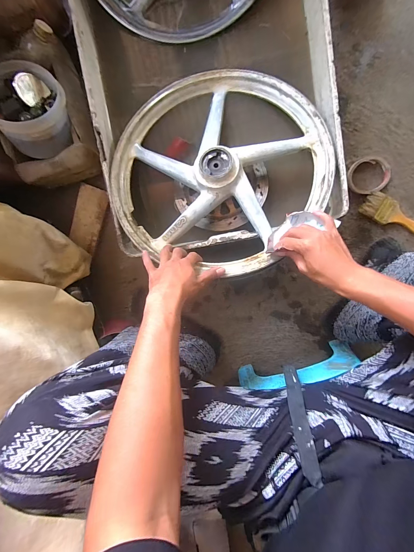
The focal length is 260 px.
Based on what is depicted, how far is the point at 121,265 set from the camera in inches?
27.38

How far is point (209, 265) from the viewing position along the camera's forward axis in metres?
0.52

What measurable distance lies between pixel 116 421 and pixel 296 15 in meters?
0.81

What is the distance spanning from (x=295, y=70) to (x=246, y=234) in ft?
1.26

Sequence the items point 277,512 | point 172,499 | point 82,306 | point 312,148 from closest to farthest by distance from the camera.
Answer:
1. point 172,499
2. point 277,512
3. point 312,148
4. point 82,306

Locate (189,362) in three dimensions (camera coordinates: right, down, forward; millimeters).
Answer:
(-35, 167, 503)

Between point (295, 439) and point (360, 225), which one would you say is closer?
point (295, 439)

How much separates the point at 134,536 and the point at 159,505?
28 millimetres

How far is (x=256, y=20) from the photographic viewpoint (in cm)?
61.4

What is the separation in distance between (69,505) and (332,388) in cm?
39.6

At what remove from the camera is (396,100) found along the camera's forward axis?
1.907 feet

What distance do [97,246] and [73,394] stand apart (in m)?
0.47

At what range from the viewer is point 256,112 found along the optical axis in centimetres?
65.9

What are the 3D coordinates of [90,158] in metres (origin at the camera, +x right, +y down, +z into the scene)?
(-0.266, -0.270, 0.594)

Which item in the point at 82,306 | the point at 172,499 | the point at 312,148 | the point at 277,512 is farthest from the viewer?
the point at 82,306

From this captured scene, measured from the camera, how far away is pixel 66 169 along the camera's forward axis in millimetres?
580

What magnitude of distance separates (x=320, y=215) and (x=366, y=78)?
1.314 feet

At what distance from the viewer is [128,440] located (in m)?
0.24

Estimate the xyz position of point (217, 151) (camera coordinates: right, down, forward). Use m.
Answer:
(0.020, -0.246, 0.516)

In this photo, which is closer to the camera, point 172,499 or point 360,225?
point 172,499

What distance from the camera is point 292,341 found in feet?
2.23

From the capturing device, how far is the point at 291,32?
22.49 inches

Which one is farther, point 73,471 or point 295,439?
point 295,439
